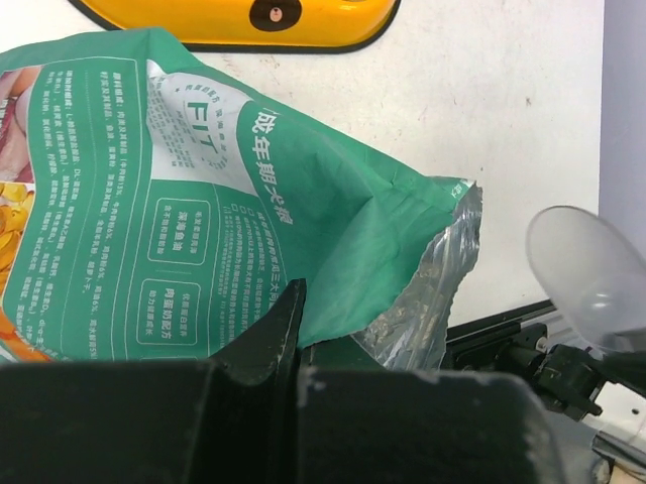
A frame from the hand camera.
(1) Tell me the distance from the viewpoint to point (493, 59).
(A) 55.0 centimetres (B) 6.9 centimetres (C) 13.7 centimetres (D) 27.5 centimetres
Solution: A
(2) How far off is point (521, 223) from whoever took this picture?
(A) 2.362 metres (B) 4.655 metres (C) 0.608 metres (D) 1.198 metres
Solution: C
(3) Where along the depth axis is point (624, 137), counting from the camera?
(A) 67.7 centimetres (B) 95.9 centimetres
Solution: A
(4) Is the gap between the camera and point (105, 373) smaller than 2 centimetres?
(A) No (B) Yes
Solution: A
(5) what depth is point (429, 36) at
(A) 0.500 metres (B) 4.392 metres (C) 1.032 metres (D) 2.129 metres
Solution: A
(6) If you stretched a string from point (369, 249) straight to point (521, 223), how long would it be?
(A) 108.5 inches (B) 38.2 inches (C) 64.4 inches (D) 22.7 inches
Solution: D
